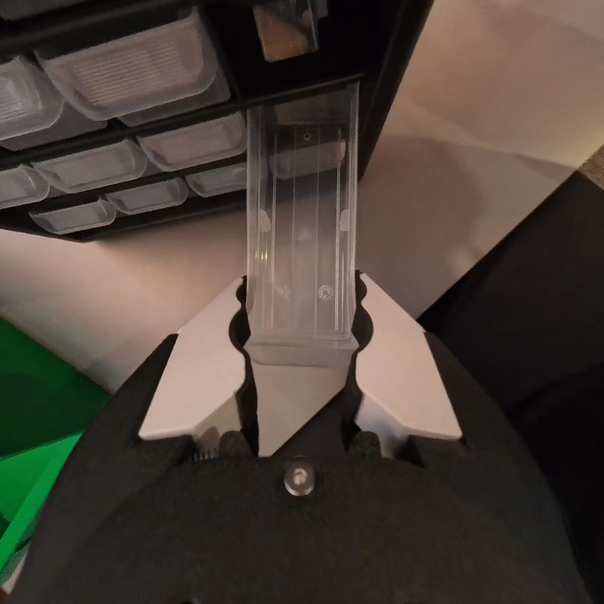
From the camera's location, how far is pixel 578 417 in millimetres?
201

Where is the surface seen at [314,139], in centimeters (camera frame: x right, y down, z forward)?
(0.7, -8.7, 13.5)

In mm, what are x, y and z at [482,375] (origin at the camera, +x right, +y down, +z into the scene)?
(167, 67, 234)

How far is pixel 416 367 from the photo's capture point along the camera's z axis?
0.254 feet

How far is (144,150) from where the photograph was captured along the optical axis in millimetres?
136

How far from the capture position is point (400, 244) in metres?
0.227

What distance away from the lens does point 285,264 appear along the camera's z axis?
0.476 ft

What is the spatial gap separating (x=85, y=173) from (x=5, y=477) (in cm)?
34.6

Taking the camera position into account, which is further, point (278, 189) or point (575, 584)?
point (278, 189)

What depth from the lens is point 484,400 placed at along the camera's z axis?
68 millimetres

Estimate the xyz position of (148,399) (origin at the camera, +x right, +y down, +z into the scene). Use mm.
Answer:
(-41, 26, 68)

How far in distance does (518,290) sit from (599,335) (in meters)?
0.079

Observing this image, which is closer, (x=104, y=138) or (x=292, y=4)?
(x=292, y=4)

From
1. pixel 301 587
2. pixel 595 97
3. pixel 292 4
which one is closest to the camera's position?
pixel 301 587

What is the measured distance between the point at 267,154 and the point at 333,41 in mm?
57

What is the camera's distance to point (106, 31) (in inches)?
3.17

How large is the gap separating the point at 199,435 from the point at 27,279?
31.9 cm

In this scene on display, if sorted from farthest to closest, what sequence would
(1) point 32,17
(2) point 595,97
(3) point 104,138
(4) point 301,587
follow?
1. (2) point 595,97
2. (3) point 104,138
3. (1) point 32,17
4. (4) point 301,587

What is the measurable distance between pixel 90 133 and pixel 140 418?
0.144m

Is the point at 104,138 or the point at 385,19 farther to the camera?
the point at 104,138

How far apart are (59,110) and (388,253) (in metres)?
0.218

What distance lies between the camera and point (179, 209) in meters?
0.221

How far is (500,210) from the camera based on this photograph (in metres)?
0.219
